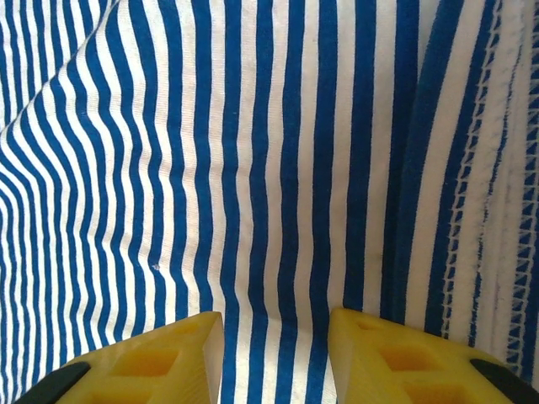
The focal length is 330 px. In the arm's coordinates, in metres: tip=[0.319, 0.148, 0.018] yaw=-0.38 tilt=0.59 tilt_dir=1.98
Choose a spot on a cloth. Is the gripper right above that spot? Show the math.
Cloth: pixel (270, 163)
Where the gripper would land: (290, 315)
Gap right in the image ≈ -0.005 m
Gap up in the image ≈ 0.047 m
Image right, in the arm's axes = (cos(yaw), sin(yaw)) = (cos(-0.38), sin(-0.38)) = (0.929, -0.371)
Image up, in the arm's axes = (-sin(yaw), cos(yaw)) = (0.371, 0.929)
Move = gap right · image right + gap up · image up = -0.005 · (0.929, -0.371) + 0.047 · (0.371, 0.929) = (0.013, 0.046) m
New position = tip + move = (0.319, 0.148) + (0.013, 0.046) = (0.332, 0.194) m
Distance to move = √(0.013² + 0.046²) = 0.048 m
Lined up (within 0.02 m)? 0.048 ≥ 0.02, so no
